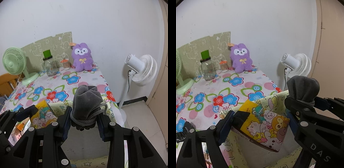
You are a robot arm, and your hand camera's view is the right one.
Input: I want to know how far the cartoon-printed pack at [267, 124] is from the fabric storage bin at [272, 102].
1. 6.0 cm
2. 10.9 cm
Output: 2.
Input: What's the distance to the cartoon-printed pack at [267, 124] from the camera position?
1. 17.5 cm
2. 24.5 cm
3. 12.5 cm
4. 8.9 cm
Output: 4.
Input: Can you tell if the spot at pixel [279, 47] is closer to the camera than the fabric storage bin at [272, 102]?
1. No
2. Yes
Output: 1.
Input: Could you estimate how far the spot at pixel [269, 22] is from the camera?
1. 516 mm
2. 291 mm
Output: 1.
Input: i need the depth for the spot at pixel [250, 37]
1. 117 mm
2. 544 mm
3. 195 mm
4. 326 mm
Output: 2.
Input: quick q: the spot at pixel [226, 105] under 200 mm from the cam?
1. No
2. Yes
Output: 1.
